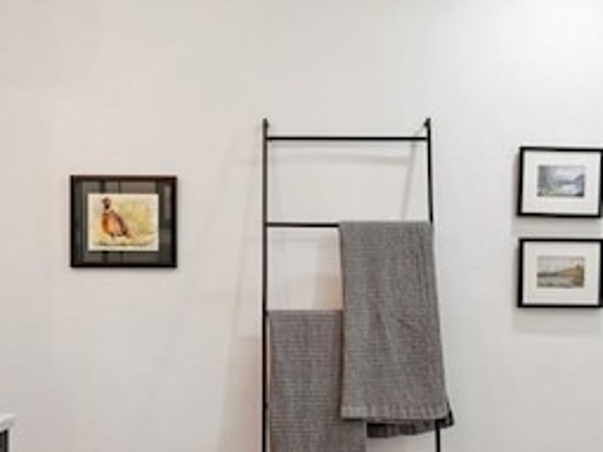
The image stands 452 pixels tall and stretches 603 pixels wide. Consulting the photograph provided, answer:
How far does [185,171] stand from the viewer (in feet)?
9.24

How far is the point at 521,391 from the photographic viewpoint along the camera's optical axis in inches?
109

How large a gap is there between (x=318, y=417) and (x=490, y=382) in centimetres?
69

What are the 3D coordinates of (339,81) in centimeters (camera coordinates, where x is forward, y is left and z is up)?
(286, -14, 54)

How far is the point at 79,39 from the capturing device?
2.85 metres

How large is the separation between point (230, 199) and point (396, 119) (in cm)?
70

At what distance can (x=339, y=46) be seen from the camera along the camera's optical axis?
9.41 ft

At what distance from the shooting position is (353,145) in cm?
283

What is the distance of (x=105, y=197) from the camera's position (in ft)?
9.17

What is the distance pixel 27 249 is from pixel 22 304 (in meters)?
0.21

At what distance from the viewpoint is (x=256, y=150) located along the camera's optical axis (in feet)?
9.29

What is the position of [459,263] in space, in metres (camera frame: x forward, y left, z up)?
(2.81, -0.60, -0.15)

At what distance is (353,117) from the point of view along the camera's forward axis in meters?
2.84

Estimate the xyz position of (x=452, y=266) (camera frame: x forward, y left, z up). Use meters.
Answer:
(2.81, -0.57, -0.16)

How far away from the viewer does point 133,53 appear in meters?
2.85

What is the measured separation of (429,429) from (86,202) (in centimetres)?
152

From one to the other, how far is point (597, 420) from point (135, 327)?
70.4 inches

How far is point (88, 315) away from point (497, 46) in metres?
1.86
